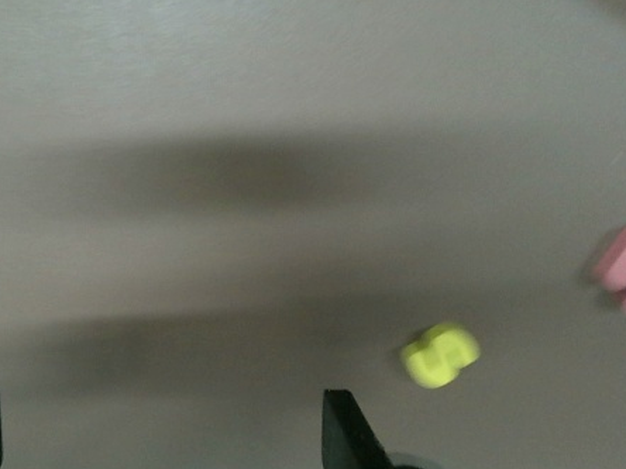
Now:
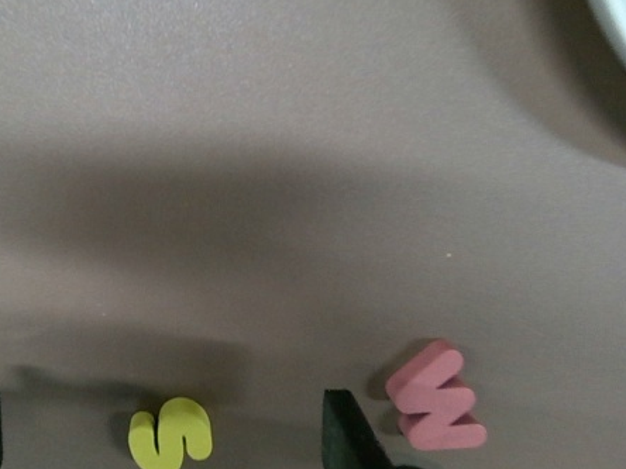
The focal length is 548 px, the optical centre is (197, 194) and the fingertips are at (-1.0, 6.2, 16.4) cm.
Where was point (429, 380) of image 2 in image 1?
out of view
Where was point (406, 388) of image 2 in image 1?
[612, 269]
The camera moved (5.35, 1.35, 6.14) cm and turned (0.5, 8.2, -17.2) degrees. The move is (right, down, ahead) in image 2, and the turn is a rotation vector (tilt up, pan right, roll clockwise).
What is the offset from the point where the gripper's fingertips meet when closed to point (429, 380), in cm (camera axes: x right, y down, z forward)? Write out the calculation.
Same point in image 1: out of view, so can't triangulate
Depth: about 16.4 cm
Right of the camera = (x - centre x) * depth / focal length = (429 - 197) * 16.4 / 548 = 6.9 cm
Down from the camera = (y - centre y) * depth / focal length = (380 - 194) * 16.4 / 548 = 5.6 cm
From the fingertips = (right, down, depth) - fingertips = (6.9, 5.6, 16.4) - (-1.0, 6.2, 16.4) = (7.9, -0.6, 0.0) cm
Would closing now pinch that exact spot? no
